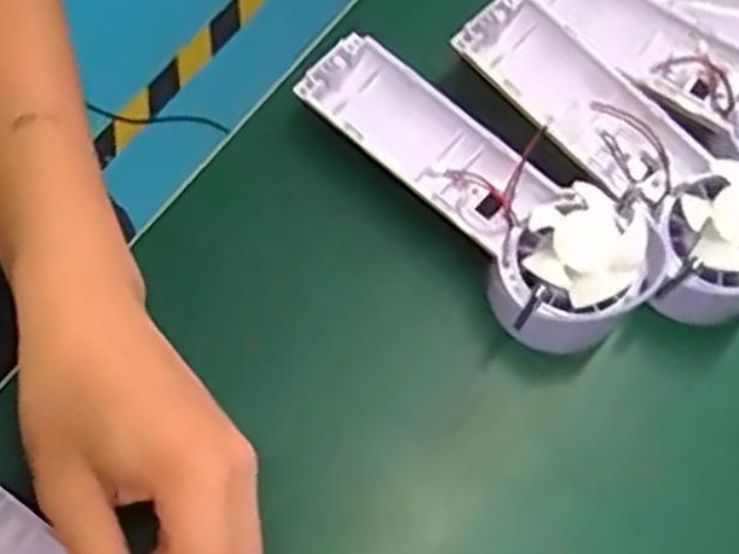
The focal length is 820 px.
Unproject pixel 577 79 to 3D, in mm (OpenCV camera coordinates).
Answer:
(91, -83, 384)

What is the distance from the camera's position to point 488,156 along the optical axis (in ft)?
1.248

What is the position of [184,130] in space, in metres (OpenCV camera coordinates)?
(-0.276, -0.208, 1.265)

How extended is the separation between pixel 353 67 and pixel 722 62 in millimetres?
166

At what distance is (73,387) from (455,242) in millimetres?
198

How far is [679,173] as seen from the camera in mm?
371

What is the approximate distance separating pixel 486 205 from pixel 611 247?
2.70 inches

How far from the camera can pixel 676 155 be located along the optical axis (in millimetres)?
371

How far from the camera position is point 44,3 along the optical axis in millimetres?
390

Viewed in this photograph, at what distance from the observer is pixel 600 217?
1.116ft

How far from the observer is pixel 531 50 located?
38.9 cm

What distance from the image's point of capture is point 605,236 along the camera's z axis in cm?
33.3

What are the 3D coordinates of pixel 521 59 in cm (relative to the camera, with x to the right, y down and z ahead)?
(6.7, -9.3, 39.0)

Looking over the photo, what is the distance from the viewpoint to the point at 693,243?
35.2 cm

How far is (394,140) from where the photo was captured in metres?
0.398

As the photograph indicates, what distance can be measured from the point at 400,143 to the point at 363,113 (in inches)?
0.89
